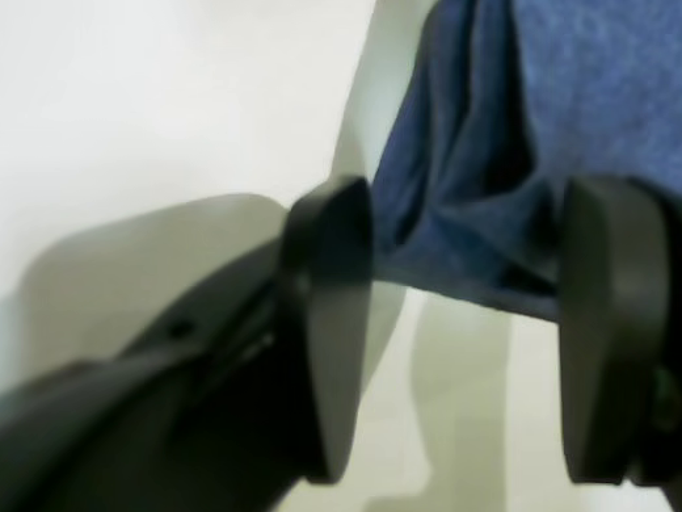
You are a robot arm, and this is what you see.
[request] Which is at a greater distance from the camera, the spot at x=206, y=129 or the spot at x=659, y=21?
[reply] The spot at x=659, y=21
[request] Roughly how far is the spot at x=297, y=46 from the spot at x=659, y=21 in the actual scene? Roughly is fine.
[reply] About 9 cm
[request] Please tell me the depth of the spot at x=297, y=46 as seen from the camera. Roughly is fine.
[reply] About 13 cm
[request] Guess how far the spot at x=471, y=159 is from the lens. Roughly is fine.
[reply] About 13 cm
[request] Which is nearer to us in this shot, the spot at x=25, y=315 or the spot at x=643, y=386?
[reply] The spot at x=643, y=386
